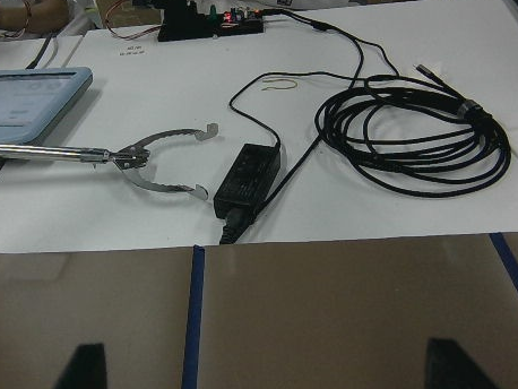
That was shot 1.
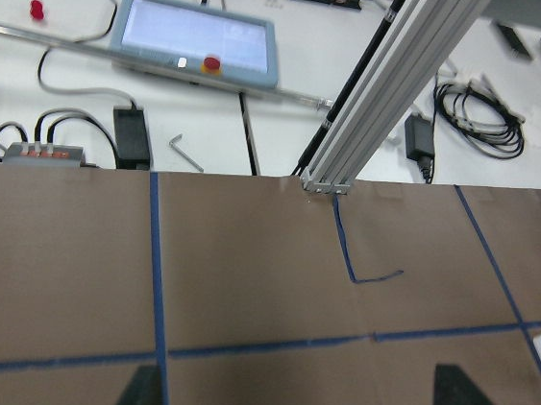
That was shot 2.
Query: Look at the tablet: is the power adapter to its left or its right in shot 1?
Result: right
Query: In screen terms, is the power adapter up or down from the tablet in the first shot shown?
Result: down
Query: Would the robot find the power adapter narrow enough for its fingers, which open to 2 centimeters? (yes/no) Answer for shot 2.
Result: no
